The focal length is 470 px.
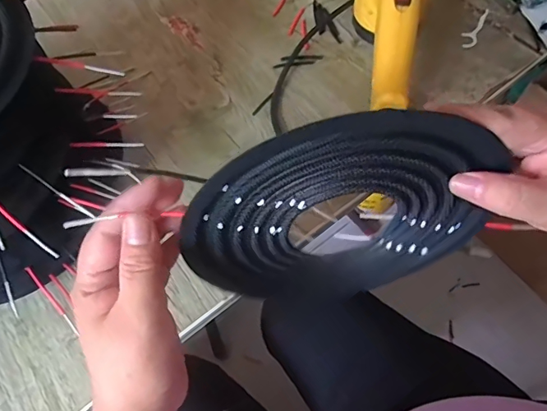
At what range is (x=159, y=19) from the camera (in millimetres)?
523

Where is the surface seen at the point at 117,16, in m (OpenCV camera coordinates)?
(-0.175, -0.213, 0.525)

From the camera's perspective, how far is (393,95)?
37.6cm

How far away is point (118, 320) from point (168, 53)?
0.34 m

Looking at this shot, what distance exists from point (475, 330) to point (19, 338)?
979 millimetres

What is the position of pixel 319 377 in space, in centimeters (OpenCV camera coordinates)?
(5.4, 19.9, 54.1)

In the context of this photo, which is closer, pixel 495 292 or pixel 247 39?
pixel 247 39

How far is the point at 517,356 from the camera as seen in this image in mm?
1045

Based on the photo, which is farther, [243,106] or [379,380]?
[379,380]

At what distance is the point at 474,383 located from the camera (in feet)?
1.67

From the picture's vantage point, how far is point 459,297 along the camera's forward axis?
3.542 ft

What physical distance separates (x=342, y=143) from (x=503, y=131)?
0.08m

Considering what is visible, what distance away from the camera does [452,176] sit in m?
0.24

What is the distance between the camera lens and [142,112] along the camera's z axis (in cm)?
45.6

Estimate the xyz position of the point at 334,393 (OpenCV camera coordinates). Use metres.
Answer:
(0.069, 0.212, 0.527)

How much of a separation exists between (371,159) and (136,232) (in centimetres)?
12.2

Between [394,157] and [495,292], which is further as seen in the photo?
[495,292]

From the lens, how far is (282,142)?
20.3 centimetres

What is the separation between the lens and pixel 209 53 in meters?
0.50

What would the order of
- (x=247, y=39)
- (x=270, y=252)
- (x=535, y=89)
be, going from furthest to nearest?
(x=535, y=89) > (x=247, y=39) > (x=270, y=252)

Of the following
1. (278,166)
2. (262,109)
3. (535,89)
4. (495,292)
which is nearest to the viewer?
(278,166)

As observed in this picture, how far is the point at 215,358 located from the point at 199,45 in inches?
27.91

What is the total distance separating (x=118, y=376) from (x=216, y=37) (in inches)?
15.19
